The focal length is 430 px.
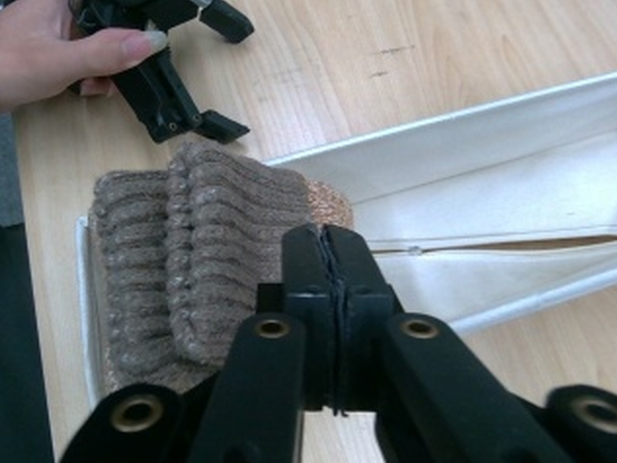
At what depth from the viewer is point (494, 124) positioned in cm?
25.2

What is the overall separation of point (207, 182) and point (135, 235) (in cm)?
3.1

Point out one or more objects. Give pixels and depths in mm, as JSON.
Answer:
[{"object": "ribbed knit", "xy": [192, 262], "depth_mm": 130}]

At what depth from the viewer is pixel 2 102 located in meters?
0.27

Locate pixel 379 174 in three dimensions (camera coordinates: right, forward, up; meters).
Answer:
(0.045, 0.272, 0.036)

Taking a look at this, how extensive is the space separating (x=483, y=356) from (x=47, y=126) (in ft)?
1.21

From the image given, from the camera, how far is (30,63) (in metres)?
0.25

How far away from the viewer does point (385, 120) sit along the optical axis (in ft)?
1.13

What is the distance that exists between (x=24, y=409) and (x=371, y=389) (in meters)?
0.36

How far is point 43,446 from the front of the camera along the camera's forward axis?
1.047 feet

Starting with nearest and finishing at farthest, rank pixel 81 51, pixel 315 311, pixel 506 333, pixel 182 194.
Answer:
pixel 315 311, pixel 182 194, pixel 81 51, pixel 506 333

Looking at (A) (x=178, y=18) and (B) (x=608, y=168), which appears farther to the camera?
(B) (x=608, y=168)

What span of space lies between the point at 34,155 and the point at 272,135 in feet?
0.61

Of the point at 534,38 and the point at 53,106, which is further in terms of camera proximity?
the point at 534,38

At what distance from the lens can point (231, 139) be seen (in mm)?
314

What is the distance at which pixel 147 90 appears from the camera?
265 millimetres

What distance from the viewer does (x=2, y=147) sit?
94.4 cm

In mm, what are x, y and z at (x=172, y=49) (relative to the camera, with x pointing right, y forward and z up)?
(-115, 352, 154)
